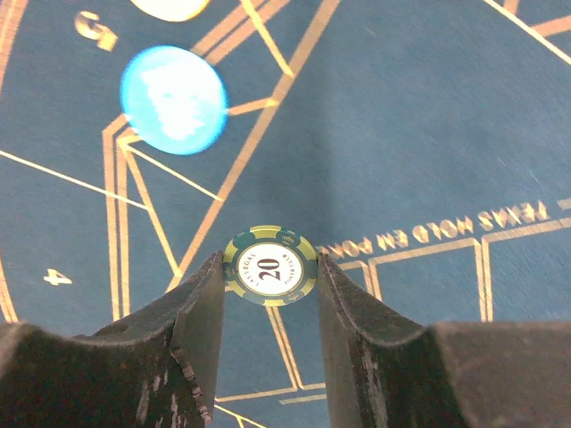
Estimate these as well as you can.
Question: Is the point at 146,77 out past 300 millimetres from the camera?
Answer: No

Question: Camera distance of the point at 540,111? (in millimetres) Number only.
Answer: 168

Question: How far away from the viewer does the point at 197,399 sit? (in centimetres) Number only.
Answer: 8.7

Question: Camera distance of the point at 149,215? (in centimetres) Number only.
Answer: 20.0

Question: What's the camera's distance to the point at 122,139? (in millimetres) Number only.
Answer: 185

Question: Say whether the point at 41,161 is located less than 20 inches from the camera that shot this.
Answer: Yes

